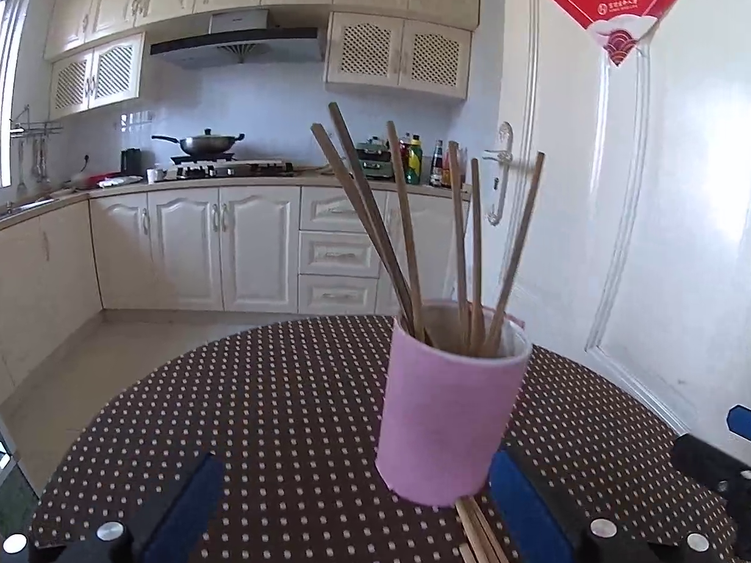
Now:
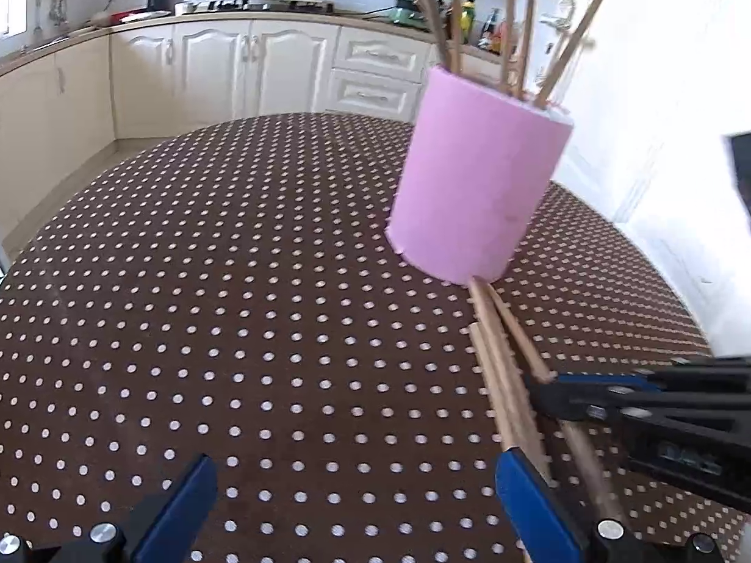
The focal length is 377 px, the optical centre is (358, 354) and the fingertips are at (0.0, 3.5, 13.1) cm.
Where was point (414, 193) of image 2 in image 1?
[395, 441]
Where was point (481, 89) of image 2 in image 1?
[444, 355]
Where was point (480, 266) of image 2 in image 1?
[464, 488]
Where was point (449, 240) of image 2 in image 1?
[433, 477]
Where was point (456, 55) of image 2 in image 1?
[416, 304]
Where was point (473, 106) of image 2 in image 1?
[439, 369]
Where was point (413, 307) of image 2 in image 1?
[409, 542]
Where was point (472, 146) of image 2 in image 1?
[441, 404]
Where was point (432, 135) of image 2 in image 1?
[406, 393]
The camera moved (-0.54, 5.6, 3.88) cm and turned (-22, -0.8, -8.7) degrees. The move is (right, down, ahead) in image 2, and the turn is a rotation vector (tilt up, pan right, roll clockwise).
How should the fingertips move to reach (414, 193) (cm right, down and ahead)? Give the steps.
In image 1: (395, 441)
Lens distortion: too large to triangulate
Depth by eye ≈ 19.2 cm
Right of the camera ≈ 3.1 cm
Down from the camera ≈ -8.8 cm
From the fingertips = (right, down, depth) - fingertips = (3.1, -8.8, 19.2) - (0.0, 3.5, 13.1) = (3.1, -12.3, 6.1) cm
Between the fingers? no
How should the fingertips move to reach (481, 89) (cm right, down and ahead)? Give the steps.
In image 1: (444, 355)
Lens distortion: too large to triangulate
Depth by eye ≈ 13.0 cm
Right of the camera ≈ 5.4 cm
Down from the camera ≈ -11.7 cm
From the fingertips = (right, down, depth) - fingertips = (5.4, -11.7, 13.0) - (0.0, 3.5, 13.1) = (5.4, -15.2, -0.1) cm
Between the fingers? no
